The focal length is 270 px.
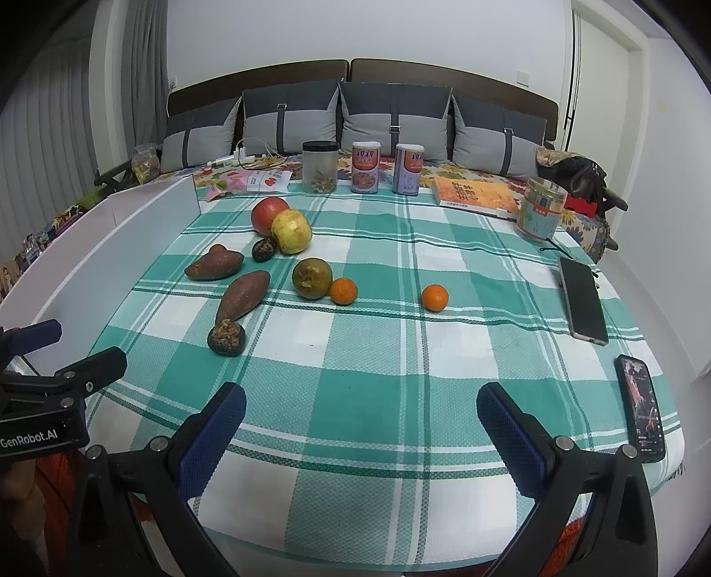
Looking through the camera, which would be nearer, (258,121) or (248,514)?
(248,514)

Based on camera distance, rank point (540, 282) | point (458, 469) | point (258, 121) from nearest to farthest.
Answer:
point (458, 469) < point (540, 282) < point (258, 121)

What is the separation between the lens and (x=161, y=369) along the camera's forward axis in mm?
236

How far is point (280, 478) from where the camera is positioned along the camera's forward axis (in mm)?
175

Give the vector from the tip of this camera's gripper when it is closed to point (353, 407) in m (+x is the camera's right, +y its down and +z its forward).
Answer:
(-0.007, 0.052, 0.097)

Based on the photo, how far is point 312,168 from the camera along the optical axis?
56.5 cm

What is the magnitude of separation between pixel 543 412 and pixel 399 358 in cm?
16.3

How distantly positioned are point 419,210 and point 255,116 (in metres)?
1.244

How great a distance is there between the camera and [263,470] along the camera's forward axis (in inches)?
7.01

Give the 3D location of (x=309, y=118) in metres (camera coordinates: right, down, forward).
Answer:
(-0.253, -0.958, 1.147)

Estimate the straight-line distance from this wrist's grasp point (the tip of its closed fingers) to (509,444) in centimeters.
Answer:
7.5

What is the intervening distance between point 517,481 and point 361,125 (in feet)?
4.789

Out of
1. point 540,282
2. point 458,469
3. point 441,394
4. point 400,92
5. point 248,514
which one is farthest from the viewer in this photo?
point 400,92

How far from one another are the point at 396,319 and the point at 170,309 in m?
0.295

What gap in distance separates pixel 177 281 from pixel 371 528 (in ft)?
1.311

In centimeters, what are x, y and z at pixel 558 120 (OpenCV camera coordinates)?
(125.7, -117.1, 107.9)

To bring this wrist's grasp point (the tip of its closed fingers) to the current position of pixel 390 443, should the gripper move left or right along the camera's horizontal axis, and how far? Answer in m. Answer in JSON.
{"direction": "right", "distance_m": 0.024}

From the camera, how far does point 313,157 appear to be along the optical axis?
0.545 m

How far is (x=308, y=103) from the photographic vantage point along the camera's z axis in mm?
1115

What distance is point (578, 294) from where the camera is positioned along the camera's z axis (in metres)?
0.324

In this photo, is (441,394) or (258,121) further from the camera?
(258,121)

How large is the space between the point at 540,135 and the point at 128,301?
182.2cm

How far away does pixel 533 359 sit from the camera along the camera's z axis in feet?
0.859

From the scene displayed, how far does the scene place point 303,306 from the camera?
319mm

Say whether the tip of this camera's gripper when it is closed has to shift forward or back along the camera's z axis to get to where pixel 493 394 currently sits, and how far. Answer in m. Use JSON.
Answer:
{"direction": "back", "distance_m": 0.034}

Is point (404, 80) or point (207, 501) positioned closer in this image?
point (207, 501)

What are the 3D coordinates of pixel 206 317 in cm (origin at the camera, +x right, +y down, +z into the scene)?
(-18.6, 1.5, 29.7)
